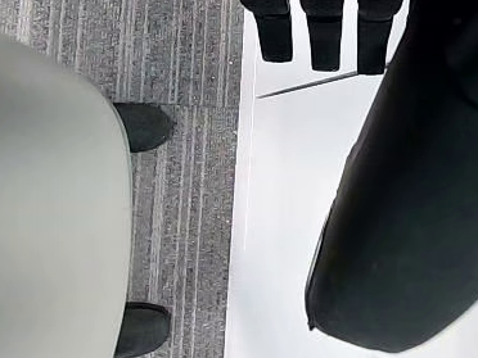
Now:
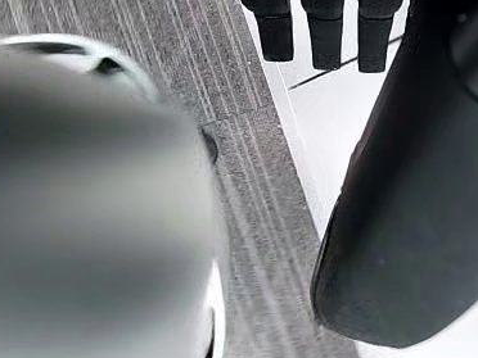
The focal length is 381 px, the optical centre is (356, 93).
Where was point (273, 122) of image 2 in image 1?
[230, 126]
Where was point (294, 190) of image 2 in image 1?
[225, 200]
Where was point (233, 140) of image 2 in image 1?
[184, 129]
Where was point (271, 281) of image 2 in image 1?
[164, 285]
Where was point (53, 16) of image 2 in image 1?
out of view
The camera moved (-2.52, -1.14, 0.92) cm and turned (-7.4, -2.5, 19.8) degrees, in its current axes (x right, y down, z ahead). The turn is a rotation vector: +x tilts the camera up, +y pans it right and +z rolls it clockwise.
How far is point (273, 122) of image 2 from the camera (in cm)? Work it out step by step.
In image 1: (230, 126)
Lens distortion: small
With the camera's turn undone = (230, 126) rotated by (7.4, 2.5, -19.8) degrees = (259, 115)
Parallax in x = 259 − 273 = -14 px
Pixels from centre = 259 − 356 = -97 px
Depth = (focal length × move right − pixels from centre × move ahead) ÷ parallax = (381 × (-2.52) − (-97) × 0.92) ÷ (-14) = (-960.12 − (-89.24)) ÷ (-14) = -870.88 ÷ (-14) = 62.2 cm
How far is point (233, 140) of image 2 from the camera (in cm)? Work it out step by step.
In image 1: (184, 129)
Lens distortion: small
With the camera's turn undone = (184, 129) rotated by (7.4, 2.5, -19.8) degrees = (219, 132)
Parallax in x = 219 − 233 = -14 px
Pixels from centre = 219 − 356 = -137 px
Depth = (focal length × move right − pixels from centre × move ahead) ÷ parallax = (381 × (-2.52) − (-137) × 0.92) ÷ (-14) = (-960.12 − (-126.04)) ÷ (-14) = -834.08 ÷ (-14) = 59.6 cm
